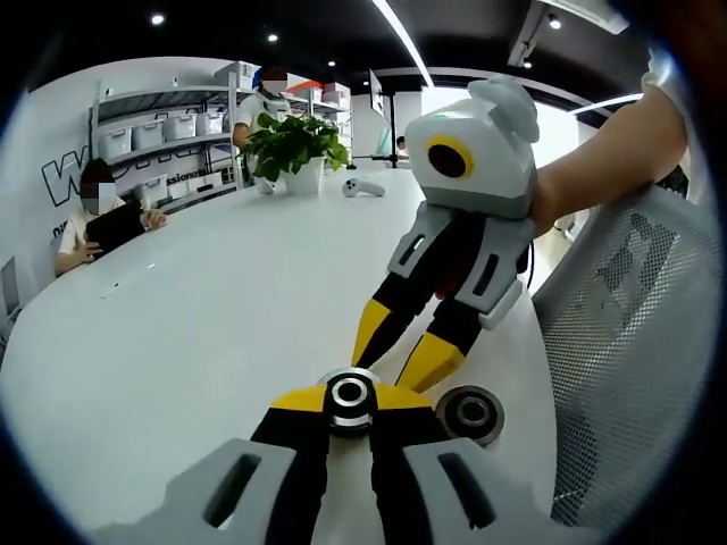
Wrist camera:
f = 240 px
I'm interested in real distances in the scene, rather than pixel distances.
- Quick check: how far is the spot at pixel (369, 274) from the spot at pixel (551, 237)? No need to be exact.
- 370 cm.
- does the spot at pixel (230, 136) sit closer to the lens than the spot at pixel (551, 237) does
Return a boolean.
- True
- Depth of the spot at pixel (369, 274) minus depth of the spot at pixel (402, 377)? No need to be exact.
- 16 cm.
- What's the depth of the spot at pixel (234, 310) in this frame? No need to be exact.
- 22 cm.
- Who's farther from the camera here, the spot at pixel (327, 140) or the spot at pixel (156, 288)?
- The spot at pixel (327, 140).
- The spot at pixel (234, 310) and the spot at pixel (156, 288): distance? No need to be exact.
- 17 cm.
